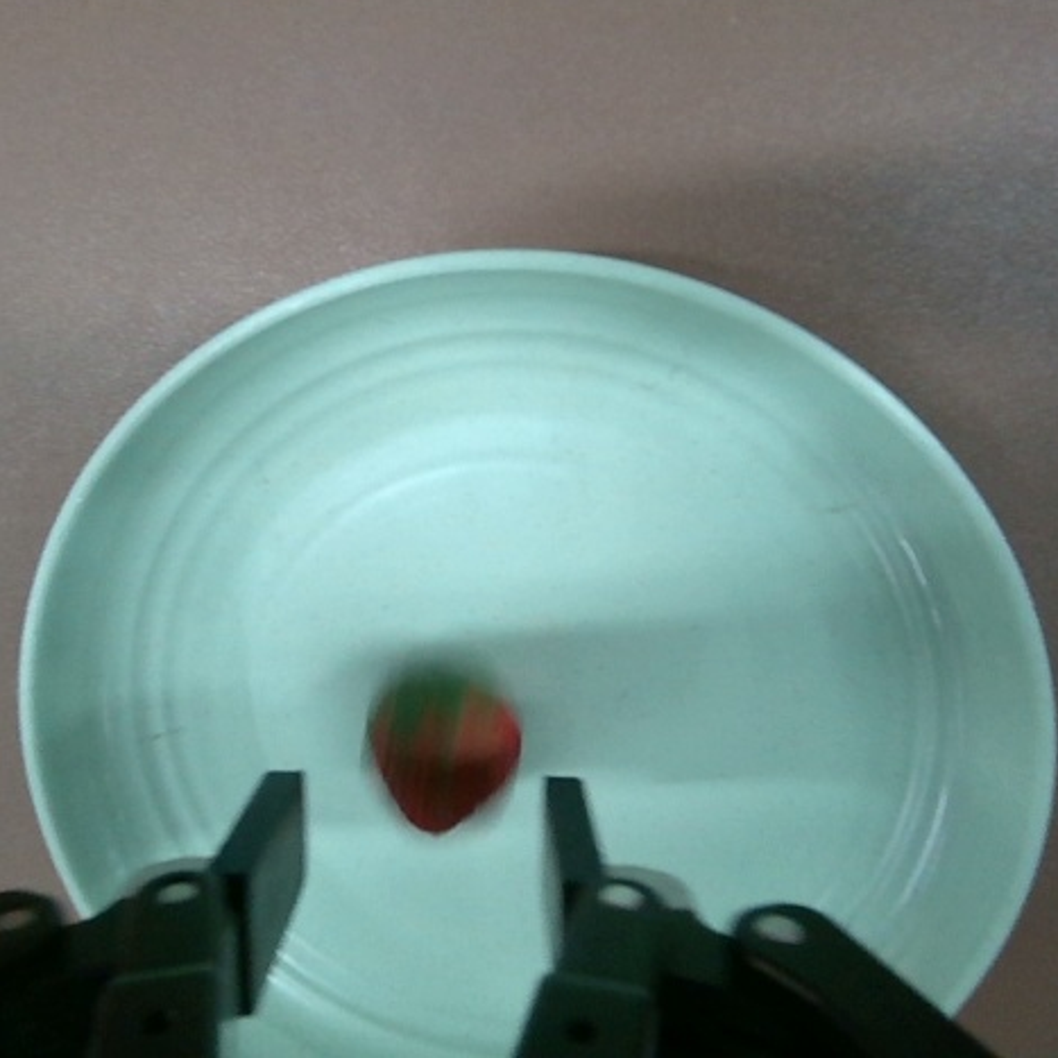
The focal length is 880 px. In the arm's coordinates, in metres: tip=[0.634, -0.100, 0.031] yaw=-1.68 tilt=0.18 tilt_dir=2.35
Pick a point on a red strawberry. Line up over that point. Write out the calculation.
Red strawberry: at (440, 730)
Going straight down, the gripper lands at: (434, 810)
Offset right in the image ≈ 0.001 m
Offset up in the image ≈ 0.015 m
Image right, in the arm's axes = (cos(yaw), sin(yaw)) = (cos(-1.68), sin(-1.68)) = (-0.109, -0.994)
Image up, in the arm's axes = (-sin(yaw), cos(yaw)) = (0.994, -0.109)
Move = offset right * image right + offset up * image up = 0.001 * (-0.109, -0.994) + 0.015 * (0.994, -0.109) = (0.015, -0.003) m
Target = tip + move = (0.634, -0.100) + (0.015, -0.003) = (0.649, -0.103) m
Length of the move = sqrt(0.015^2 + (-0.003)^2) = 0.015 m
Lined up already (within 0.02 m)? 0.015 < 0.02, so yes
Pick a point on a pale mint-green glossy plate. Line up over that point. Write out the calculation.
Pale mint-green glossy plate: at (587, 474)
Going straight down, the gripper lands at: (434, 810)
Offset right in the image ≈ 0.031 m
Offset up in the image ≈ 0.068 m
Image right, in the arm's axes = (cos(yaw), sin(yaw)) = (cos(-1.68), sin(-1.68)) = (-0.109, -0.994)
Image up, in the arm's axes = (-sin(yaw), cos(yaw)) = (0.994, -0.109)
Move = offset right * image right + offset up * image up = 0.031 * (-0.109, -0.994) + 0.068 * (0.994, -0.109) = (0.064, -0.038) m
Target = tip + move = (0.634, -0.100) + (0.064, -0.038) = (0.698, -0.138) m
Length of the move = sqrt(0.064^2 + (-0.038)^2) = 0.074 m
Lined up already (within 0.02 m)? 0.074 >= 0.02, so no
